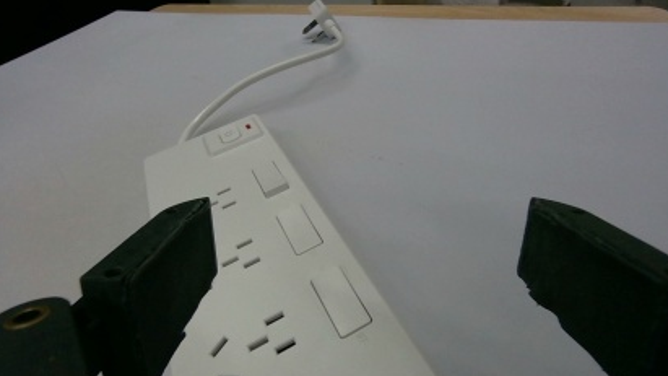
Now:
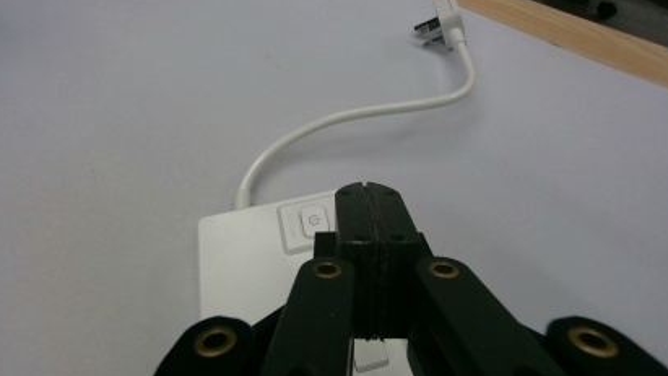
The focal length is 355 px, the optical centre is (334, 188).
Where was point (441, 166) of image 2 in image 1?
[332, 99]
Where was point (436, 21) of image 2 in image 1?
[315, 22]
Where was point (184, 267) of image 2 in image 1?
[138, 205]
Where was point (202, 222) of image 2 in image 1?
[146, 160]
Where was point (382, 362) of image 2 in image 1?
[286, 189]
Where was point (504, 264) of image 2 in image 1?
[385, 137]
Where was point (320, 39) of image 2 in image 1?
[234, 58]
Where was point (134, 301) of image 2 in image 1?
[99, 236]
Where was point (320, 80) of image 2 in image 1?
[236, 79]
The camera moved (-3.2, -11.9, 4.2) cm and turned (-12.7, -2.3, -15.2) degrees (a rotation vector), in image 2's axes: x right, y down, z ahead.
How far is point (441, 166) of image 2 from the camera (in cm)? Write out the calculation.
Same point in image 1: (332, 99)
Lens distortion: small
Corrected for the turn = (332, 99) rotated by (12.7, 2.3, 15.2) degrees = (383, 14)
Shift in y = 14 − 166 = -152 px
Pixels from centre = 14 − 188 = -174 px
Depth = (focal length × move down − pixels from centre × move ahead) ÷ shift = (355 × (-11.9) − (-174) × 4.2) ÷ (-152) = (-4224.5 − (-730.8)) ÷ (-152) = -3493.7 ÷ (-152) = 23.0 cm
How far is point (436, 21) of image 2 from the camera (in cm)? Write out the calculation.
Same point in image 1: (315, 22)
Lens distortion: small
Corrected for the turn = (315, 22) rotated by (12.7, 2.3, 15.2) degrees = (390, -83)
Shift in y = -83 − 21 = -104 px
Pixels from centre = -83 − 188 = -271 px
Depth = (focal length × move down − pixels from centre × move ahead) ÷ shift = (355 × (-11.9) − (-271) × 4.2) ÷ (-104) = (-4224.5 − (-1138.2)) ÷ (-104) = -3086.3 ÷ (-104) = 29.7 cm
